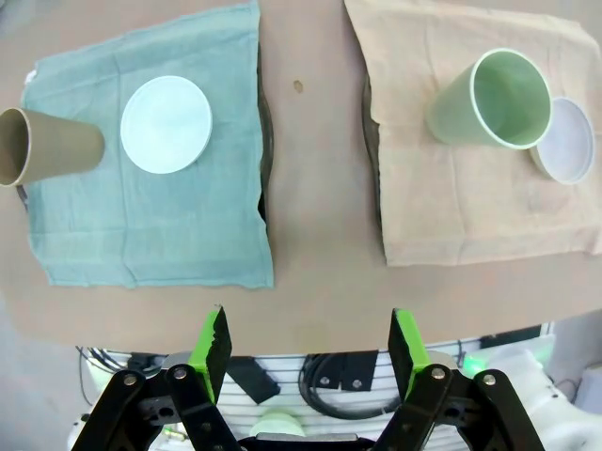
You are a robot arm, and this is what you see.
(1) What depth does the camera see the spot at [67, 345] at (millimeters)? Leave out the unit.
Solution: 485
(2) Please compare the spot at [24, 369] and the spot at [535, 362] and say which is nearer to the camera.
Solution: spot at [535, 362]
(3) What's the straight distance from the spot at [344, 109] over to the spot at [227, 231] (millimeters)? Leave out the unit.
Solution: 209
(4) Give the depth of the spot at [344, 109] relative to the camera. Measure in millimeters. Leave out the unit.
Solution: 399
